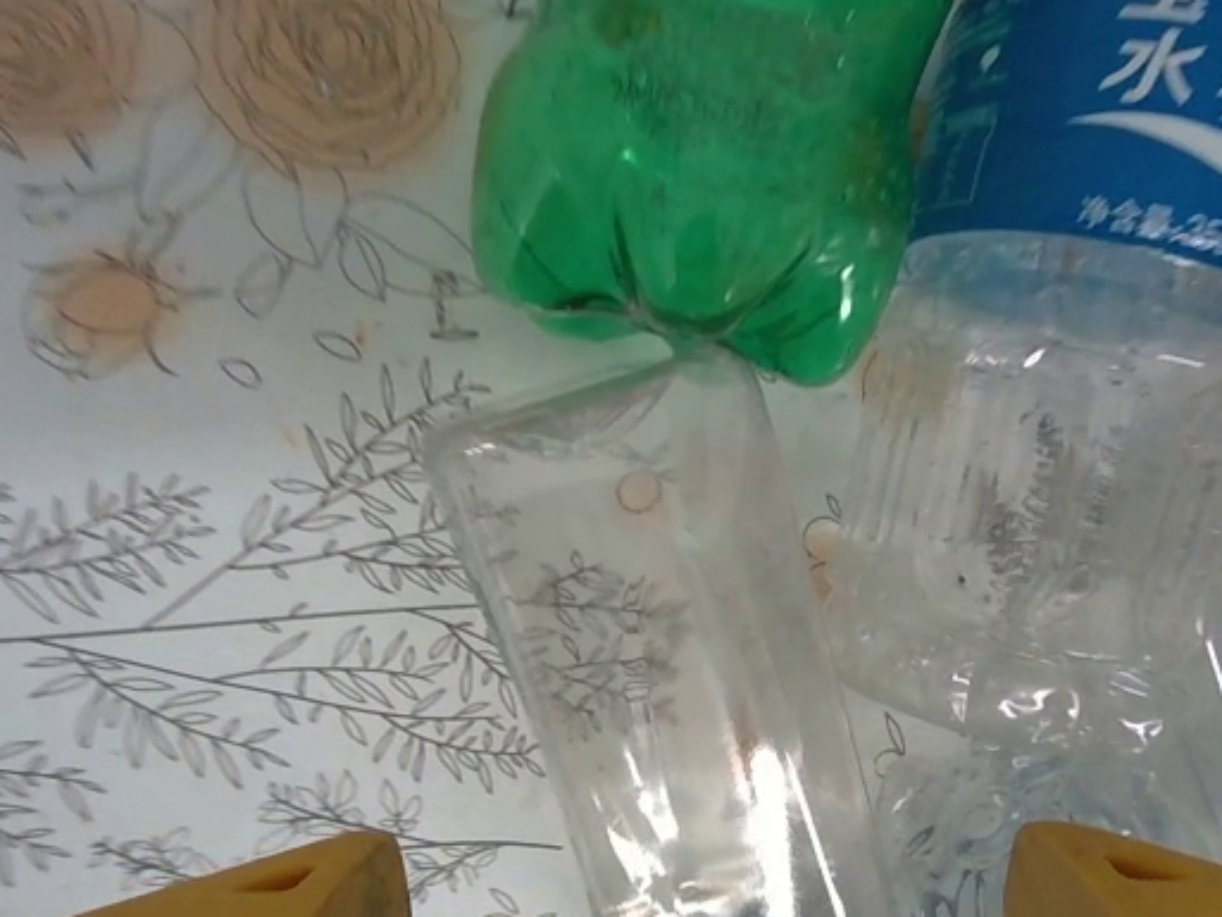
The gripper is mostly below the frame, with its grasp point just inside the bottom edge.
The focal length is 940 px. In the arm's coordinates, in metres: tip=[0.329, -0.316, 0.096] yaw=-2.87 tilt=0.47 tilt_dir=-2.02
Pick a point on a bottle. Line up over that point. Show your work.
Bottle: pixel (694, 148)
Spot straight below the gripper: (560, 675)
Offset right in the picture ≈ 0.011 m
Offset up in the picture ≈ 0.080 m
Picture right, in the arm's axes = (cos(yaw), sin(yaw)) = (cos(-2.87), sin(-2.87)) = (-0.963, -0.268)
Picture up, in the arm's axes = (-sin(yaw), cos(yaw)) = (0.268, -0.963)
Move = offset right · picture right + offset up · picture up = 0.011 · (-0.963, -0.268) + 0.080 · (0.268, -0.963) = (0.011, -0.080) m
New position = tip + move = (0.329, -0.316) + (0.011, -0.080) = (0.340, -0.396) m
Distance to move = √(0.011² + (-0.080)²) = 0.081 m
Already lined up (within 0.02 m)? 0.081 ≥ 0.02, so no
